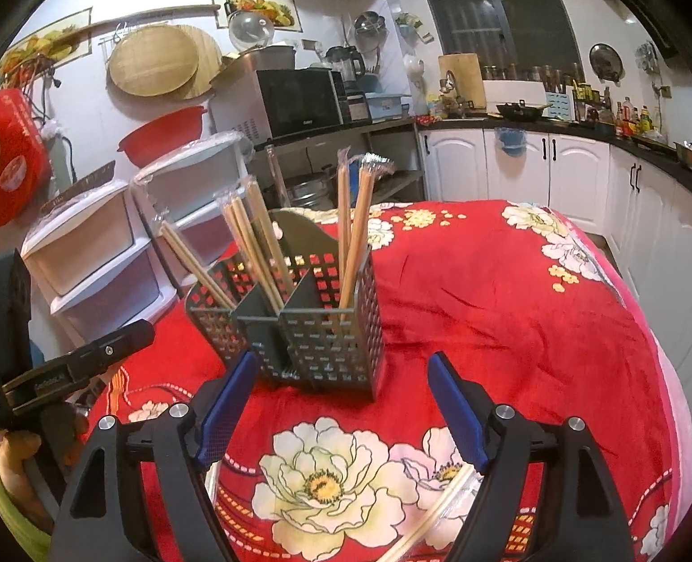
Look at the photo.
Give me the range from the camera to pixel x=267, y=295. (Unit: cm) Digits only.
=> 25.5
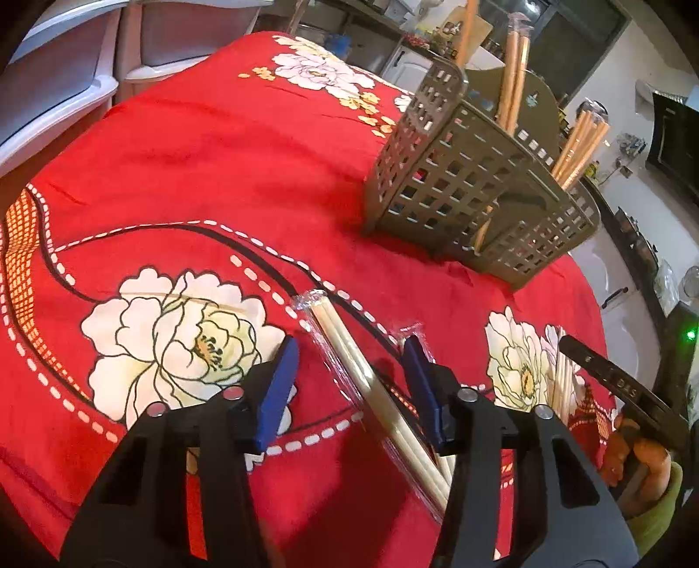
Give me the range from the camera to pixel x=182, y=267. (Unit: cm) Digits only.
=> 10.9
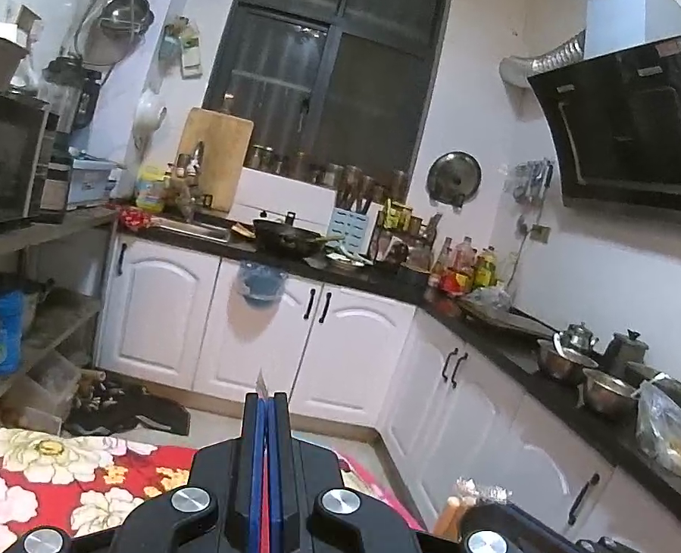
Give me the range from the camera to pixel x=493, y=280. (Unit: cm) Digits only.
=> 220.8
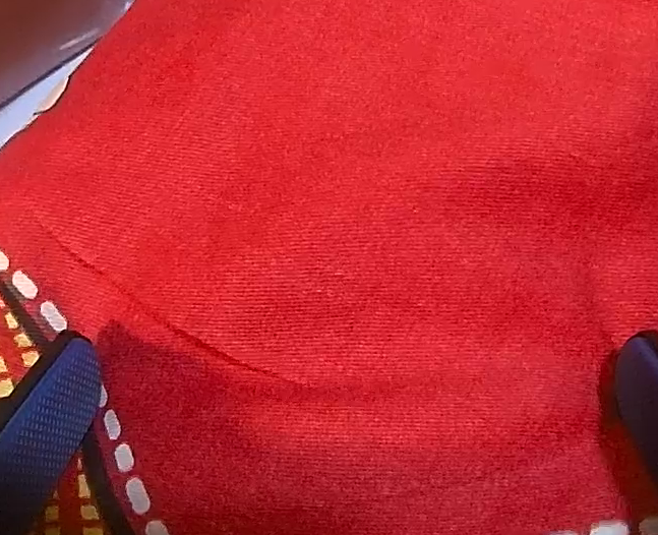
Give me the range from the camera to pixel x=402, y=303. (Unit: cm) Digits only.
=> 10.5
